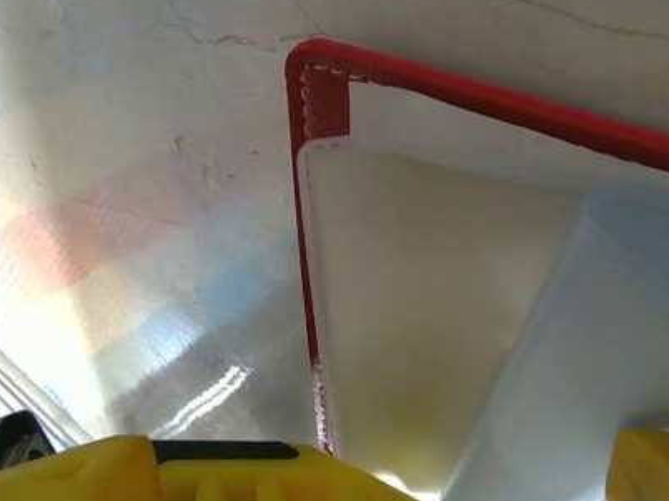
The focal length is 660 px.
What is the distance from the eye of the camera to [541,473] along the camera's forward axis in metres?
0.110

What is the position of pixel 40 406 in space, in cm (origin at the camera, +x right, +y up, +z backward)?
(-16.3, -8.7, -37.5)

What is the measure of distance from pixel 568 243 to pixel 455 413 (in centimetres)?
4.8

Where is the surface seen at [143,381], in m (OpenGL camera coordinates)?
(-0.067, -0.046, -0.237)

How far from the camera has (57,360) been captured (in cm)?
30.4

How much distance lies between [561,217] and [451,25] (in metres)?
0.029

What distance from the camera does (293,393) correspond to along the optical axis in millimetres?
165

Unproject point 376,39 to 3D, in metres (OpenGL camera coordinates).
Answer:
(0.006, 0.031, -0.094)

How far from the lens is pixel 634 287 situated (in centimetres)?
8.1

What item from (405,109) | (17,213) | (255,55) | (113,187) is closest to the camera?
(405,109)

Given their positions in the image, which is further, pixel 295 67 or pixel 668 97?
pixel 295 67

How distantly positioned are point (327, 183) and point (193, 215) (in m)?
0.053

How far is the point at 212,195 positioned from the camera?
14.6 cm

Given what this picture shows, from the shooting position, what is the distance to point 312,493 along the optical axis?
126mm

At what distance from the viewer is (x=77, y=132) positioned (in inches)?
6.97

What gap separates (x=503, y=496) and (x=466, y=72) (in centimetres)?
7.8

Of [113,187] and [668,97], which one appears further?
[113,187]

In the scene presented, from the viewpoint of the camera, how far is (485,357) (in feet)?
0.352

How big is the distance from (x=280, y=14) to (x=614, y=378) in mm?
75

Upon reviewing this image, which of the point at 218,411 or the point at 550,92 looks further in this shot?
the point at 218,411

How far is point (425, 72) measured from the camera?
0.089 metres

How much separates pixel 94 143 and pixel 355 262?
9.1cm

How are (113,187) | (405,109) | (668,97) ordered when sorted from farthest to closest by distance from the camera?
(113,187)
(405,109)
(668,97)
